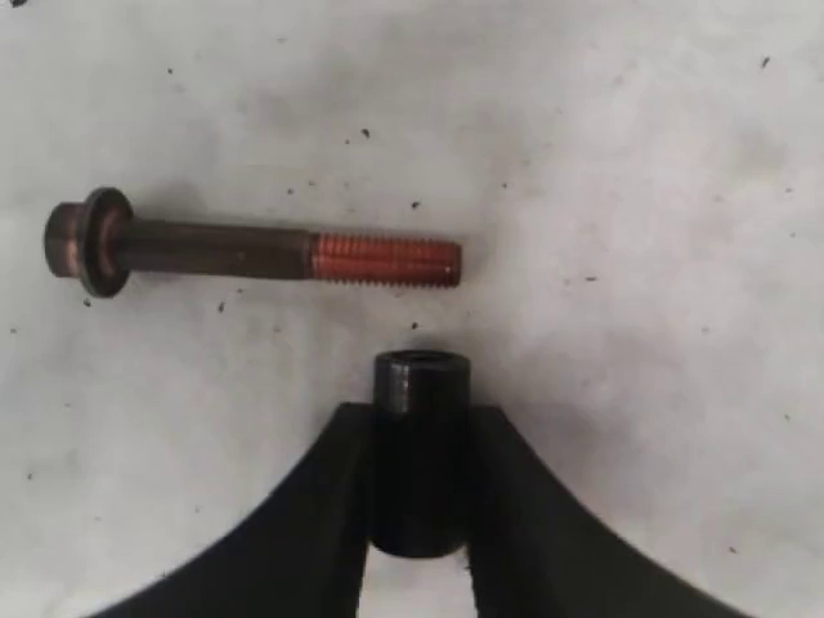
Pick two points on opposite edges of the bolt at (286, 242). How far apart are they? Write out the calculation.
True size: about 7.1 cm
Edges: (45, 242), (451, 242)
Size in the image = 451 - 45 = 406 px
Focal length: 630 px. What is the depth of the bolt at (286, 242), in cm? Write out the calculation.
Distance = focal length * true size / size in the image = 630 * 7.1 / 406 = 11.0 cm
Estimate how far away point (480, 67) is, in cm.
12.3
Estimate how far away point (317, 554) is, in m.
0.07
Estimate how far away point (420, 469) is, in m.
0.11
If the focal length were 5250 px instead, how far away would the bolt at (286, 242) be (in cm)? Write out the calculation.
Distance = focal length * true size / size in the image = 5250 * 7.1 / 406 = 91.8 cm
